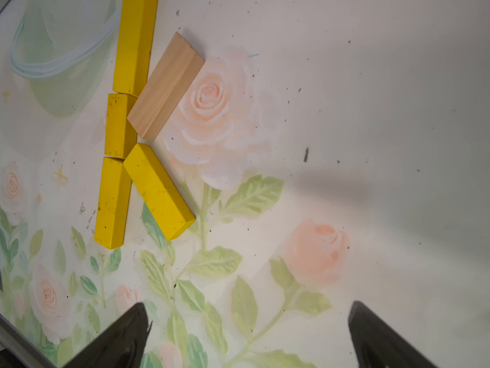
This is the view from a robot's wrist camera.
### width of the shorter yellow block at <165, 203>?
1.3 inches.

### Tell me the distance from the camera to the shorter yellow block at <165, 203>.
7.6 inches.

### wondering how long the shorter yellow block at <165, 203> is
3.7 inches.

